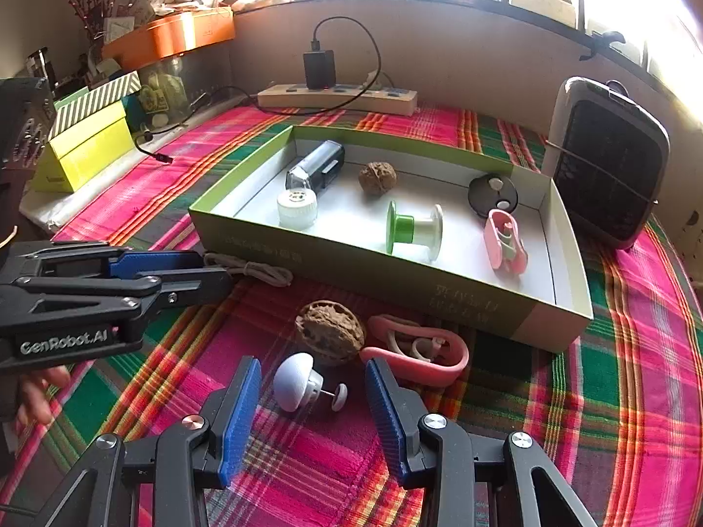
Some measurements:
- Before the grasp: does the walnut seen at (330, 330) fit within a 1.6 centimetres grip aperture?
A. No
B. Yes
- A
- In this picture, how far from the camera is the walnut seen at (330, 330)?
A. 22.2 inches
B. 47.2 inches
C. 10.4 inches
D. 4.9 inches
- D
